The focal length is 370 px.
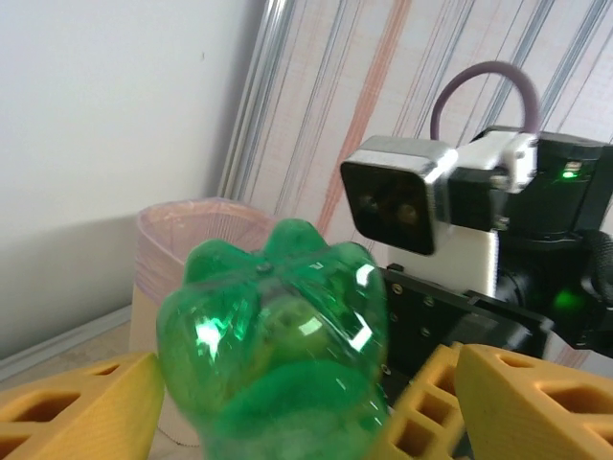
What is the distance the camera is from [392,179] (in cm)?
14.4

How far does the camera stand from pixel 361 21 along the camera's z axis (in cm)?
71.7

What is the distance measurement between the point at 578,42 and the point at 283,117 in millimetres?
538

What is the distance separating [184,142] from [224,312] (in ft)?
2.592

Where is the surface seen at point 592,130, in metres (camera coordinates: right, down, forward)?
(0.467, -0.156, 0.596)

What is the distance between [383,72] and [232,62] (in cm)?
33.9

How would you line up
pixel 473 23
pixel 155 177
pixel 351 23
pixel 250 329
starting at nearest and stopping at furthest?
pixel 250 329
pixel 473 23
pixel 351 23
pixel 155 177

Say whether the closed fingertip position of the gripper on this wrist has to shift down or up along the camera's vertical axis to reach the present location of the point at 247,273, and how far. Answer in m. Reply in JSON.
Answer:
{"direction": "up", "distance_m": 0.022}

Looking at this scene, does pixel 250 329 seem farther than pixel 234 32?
No

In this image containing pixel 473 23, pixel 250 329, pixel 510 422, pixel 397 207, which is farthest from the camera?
pixel 473 23

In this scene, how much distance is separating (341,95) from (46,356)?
72.0 cm

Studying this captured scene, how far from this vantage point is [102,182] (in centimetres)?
67.8

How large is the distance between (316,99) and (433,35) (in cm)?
24.9

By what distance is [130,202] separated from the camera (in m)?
0.755

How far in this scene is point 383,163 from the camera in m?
0.143

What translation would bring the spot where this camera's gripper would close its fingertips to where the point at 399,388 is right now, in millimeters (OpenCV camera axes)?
(45, 41, 81)

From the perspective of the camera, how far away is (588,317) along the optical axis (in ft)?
0.685

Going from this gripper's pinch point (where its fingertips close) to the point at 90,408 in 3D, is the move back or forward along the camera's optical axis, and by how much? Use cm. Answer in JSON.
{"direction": "back", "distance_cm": 2.6}

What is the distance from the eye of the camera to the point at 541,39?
604 millimetres

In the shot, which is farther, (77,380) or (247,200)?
(247,200)

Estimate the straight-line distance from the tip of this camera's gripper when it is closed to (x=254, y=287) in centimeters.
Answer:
2.3

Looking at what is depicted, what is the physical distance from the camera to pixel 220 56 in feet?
2.602

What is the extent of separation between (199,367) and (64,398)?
0.088ft

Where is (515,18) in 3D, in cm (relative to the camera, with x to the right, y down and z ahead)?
(35.4, -34.7, 61.4)

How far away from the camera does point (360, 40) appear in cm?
72.5

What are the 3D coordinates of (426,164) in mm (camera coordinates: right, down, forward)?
(45, -23, 135)

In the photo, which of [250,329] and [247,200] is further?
[247,200]
